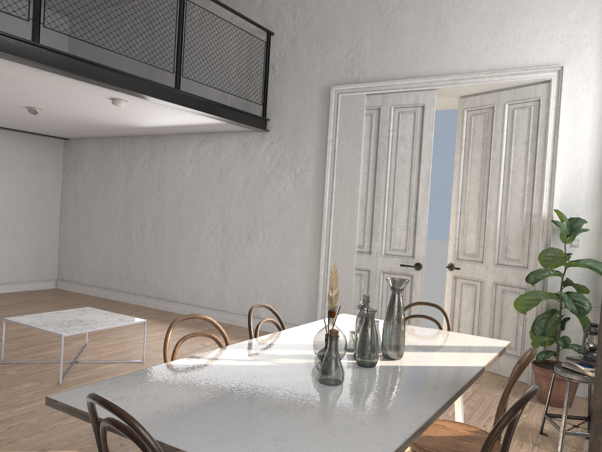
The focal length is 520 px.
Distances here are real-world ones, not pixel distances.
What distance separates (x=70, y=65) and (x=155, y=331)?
124 inches

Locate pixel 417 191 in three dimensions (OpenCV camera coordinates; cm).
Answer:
(122, -41, 546)

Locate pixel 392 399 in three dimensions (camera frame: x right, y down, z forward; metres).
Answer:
(0.34, 0.63, 1.93)

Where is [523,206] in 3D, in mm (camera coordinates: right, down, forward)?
(2127, -231, 4982)

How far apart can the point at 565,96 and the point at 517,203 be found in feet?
3.45

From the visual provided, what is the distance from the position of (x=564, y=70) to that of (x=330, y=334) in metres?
3.89

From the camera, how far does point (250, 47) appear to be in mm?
6021

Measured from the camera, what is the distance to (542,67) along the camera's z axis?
4757mm

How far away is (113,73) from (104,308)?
3817 mm

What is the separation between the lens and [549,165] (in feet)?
15.6

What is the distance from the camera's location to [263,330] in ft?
21.0

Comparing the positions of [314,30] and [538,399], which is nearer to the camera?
[538,399]

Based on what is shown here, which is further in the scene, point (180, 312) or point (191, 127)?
point (180, 312)

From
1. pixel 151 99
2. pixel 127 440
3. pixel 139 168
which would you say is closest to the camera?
pixel 127 440

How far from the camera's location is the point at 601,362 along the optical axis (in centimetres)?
160

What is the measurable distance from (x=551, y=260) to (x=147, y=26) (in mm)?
6228

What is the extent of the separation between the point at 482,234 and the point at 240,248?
9.63 feet

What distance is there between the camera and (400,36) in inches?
218

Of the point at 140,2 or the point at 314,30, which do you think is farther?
the point at 140,2

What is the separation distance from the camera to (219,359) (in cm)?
232

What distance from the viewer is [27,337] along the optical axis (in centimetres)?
544

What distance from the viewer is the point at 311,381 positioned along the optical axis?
6.84 ft

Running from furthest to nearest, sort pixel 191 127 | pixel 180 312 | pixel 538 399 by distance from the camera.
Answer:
pixel 180 312 → pixel 191 127 → pixel 538 399
